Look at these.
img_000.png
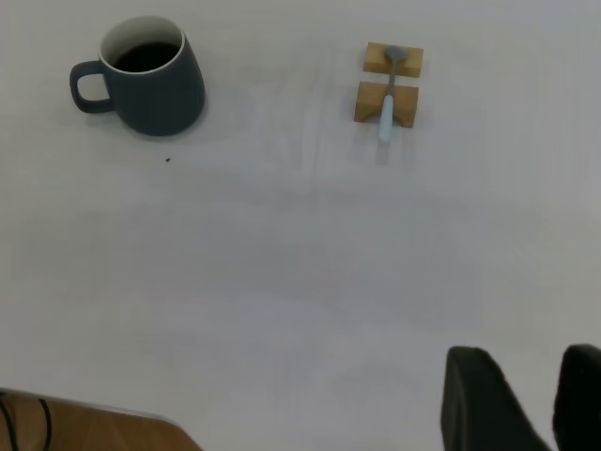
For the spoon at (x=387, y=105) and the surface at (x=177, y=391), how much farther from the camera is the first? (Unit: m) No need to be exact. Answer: Relative to the camera, the spoon at (x=387, y=105) is deeper than the surface at (x=177, y=391) by 0.10 m.
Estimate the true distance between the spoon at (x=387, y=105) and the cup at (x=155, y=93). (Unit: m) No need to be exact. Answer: The vector from the spoon at (x=387, y=105) to the cup at (x=155, y=93) has a length of 0.22 m.
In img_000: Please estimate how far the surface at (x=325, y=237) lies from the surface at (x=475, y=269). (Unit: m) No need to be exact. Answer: The direct distance between the surface at (x=325, y=237) and the surface at (x=475, y=269) works out to 0.14 m.
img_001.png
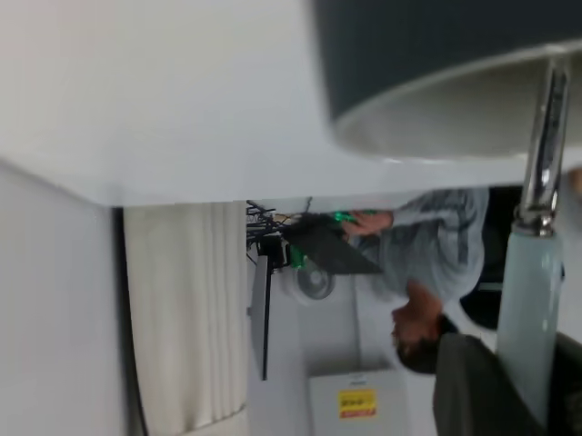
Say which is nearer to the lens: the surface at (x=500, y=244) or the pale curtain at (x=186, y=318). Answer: The surface at (x=500, y=244) and the pale curtain at (x=186, y=318) differ in depth, and the closer of them is the pale curtain at (x=186, y=318).
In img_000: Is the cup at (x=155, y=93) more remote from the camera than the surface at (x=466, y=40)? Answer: Nope
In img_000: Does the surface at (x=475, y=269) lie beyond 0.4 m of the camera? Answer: Yep
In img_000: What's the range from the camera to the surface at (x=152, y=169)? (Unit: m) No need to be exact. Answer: From where the picture was taken, the surface at (x=152, y=169) is about 0.56 m away.
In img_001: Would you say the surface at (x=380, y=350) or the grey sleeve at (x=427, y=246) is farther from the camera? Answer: Checking the surface at (x=380, y=350) against the grey sleeve at (x=427, y=246), the farther from the camera turns out to be the surface at (x=380, y=350).
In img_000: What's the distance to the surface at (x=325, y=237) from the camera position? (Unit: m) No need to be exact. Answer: The estimated depth of the surface at (x=325, y=237) from the camera is 0.52 m.
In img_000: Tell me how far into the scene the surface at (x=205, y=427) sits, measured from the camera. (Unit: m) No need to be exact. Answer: The z-distance from the camera to the surface at (x=205, y=427) is 0.44 m.
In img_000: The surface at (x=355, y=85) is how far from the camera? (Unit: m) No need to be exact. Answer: The image puts the surface at (x=355, y=85) at a depth of 0.61 m.
